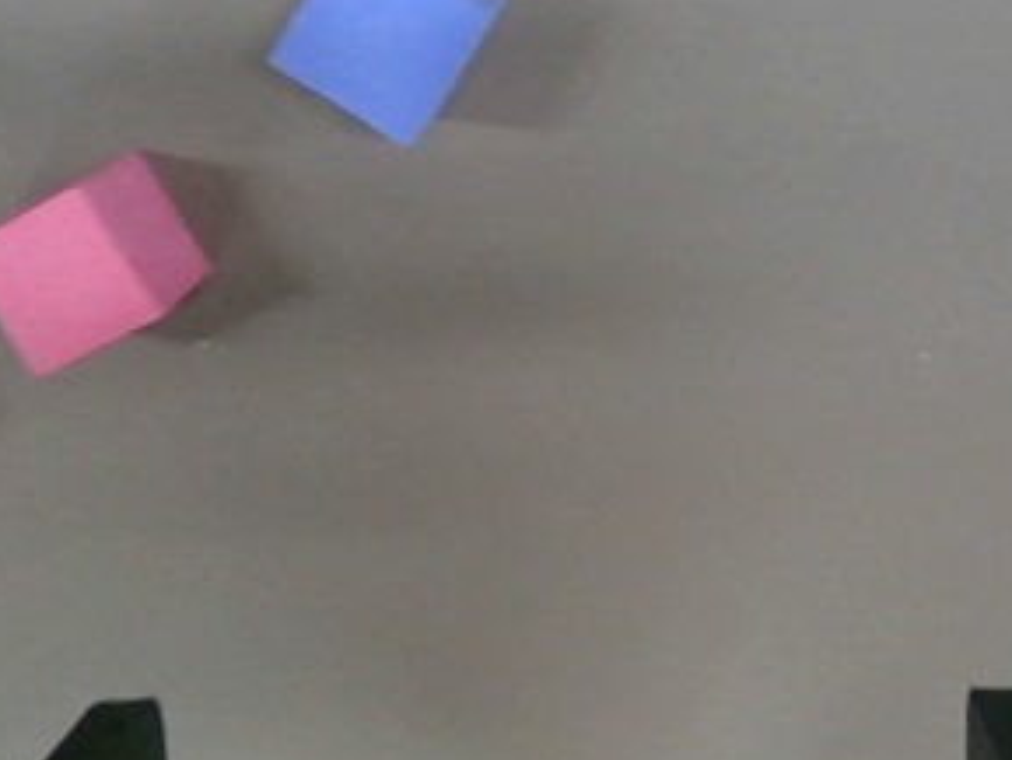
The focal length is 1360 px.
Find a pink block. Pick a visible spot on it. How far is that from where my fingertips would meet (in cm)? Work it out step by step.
Where the fingertips would meet: at (570, 716), depth ≈ 16.4 cm
Pink block: at (96, 260), depth ≈ 51.6 cm
Ahead = object depth - fingertip depth = 51.6 - 16.4 = 35.2 cm
Right of the fingertips ≈ -20.4 cm
Down from the fingertips ≈ -4.5 cm
Straight-line distance = √(ahead² + right² + down²) = √(35.2² + (-20.4)² + (-4.5)²) = 40.9 cm
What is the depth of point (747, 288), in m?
0.58
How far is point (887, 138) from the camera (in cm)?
55.8
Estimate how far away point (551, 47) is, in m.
0.55
